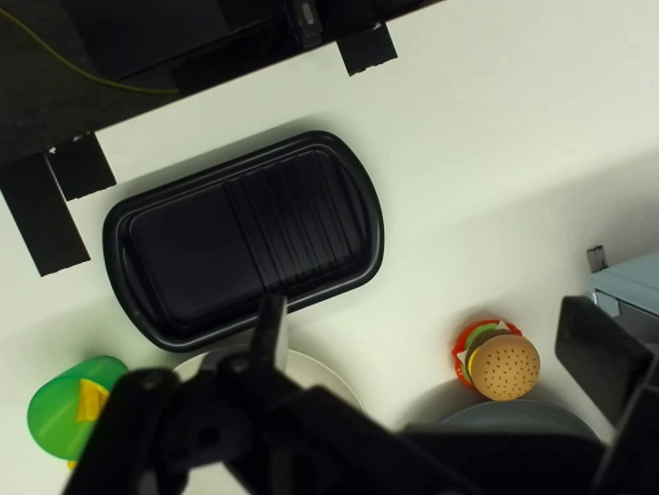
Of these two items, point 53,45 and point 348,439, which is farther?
point 53,45

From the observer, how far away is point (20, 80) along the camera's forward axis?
46.78 inches

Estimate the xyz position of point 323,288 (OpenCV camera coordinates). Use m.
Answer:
(-0.006, 0.039, 0.475)

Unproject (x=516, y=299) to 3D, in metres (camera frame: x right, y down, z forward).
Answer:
(0.197, 0.055, 0.536)

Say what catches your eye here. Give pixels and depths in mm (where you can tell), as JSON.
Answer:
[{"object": "black tray", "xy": [245, 240], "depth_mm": 488}, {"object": "green cup", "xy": [49, 412], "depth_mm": 459}, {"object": "round cream plate", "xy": [322, 377]}]

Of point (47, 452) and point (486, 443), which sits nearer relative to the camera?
point (486, 443)

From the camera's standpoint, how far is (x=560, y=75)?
1.644ft

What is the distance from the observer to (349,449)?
83 millimetres

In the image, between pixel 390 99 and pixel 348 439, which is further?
pixel 390 99

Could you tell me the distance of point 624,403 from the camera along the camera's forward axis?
125 mm

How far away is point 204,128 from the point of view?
18.61 inches

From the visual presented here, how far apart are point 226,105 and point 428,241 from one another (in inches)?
9.39

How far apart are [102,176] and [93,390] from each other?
198mm

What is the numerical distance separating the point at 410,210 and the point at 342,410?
0.428 metres

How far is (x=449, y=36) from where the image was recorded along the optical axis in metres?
0.484

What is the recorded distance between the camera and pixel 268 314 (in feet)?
0.462

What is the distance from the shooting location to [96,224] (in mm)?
474

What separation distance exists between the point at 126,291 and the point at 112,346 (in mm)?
75
